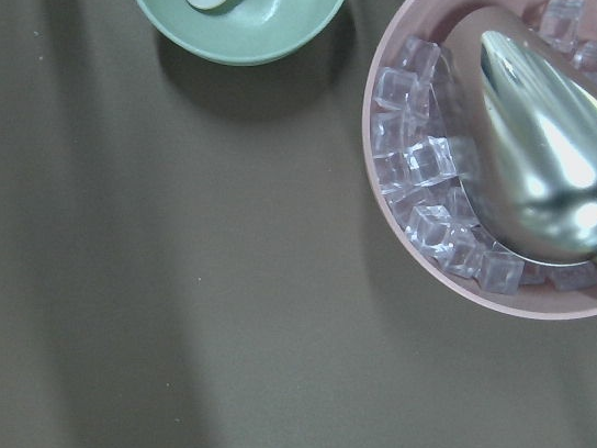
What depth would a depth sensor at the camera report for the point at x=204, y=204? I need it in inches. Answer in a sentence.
The point at x=204, y=204 has a depth from the camera of 13.6 in.
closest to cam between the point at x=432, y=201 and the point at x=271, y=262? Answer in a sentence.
Of the point at x=432, y=201 and the point at x=271, y=262, the shallower in depth is the point at x=432, y=201.
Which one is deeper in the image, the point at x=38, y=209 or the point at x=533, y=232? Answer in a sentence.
Out of the point at x=533, y=232 and the point at x=38, y=209, the one further from the camera is the point at x=38, y=209.
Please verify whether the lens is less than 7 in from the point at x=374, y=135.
no
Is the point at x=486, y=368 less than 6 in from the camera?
no
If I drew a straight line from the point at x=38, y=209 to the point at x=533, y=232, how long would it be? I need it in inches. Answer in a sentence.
The vector from the point at x=38, y=209 to the point at x=533, y=232 has a length of 12.1 in.
